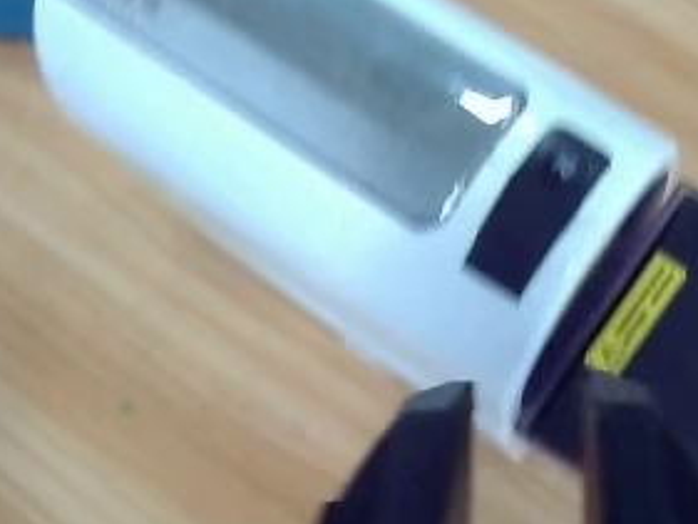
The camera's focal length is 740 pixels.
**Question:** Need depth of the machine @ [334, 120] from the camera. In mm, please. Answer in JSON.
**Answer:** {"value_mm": 229}

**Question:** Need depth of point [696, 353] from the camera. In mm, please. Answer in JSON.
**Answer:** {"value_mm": 228}

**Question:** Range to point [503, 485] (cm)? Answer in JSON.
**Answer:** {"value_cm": 38.8}

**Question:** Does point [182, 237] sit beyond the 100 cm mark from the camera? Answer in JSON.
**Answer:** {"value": false}

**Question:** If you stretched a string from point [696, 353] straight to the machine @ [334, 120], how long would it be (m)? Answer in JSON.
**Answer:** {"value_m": 0.134}

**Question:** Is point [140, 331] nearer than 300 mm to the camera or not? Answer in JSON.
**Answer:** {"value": false}

